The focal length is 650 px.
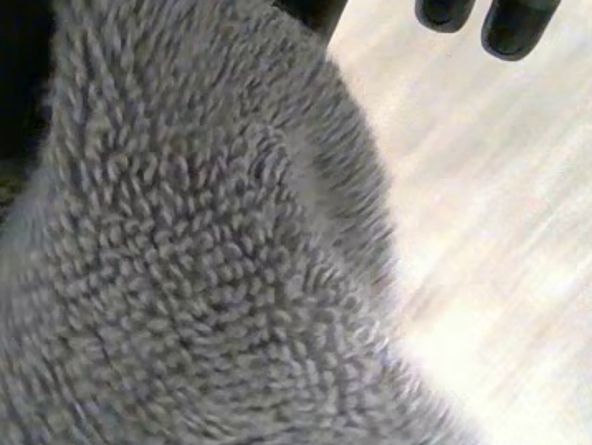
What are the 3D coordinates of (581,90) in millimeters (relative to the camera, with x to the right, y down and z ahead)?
(211, -98, 492)

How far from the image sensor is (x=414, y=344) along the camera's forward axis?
0.521 m

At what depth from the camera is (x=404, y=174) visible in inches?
21.25

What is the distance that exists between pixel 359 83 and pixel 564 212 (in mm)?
197

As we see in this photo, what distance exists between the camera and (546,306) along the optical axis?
0.485m

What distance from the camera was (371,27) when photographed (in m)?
0.566

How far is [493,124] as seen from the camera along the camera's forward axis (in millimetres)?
515

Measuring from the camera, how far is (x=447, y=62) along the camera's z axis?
0.535m

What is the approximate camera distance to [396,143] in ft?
1.788

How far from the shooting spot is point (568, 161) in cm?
49.0

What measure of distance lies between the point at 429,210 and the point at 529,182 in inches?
3.06

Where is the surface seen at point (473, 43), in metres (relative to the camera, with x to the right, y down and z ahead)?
(0.143, -0.144, 0.529)

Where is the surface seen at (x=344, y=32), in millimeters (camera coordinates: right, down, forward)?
(43, -169, 576)

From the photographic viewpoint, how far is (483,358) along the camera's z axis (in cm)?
49.8

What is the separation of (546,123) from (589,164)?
43mm

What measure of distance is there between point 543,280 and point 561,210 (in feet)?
0.172
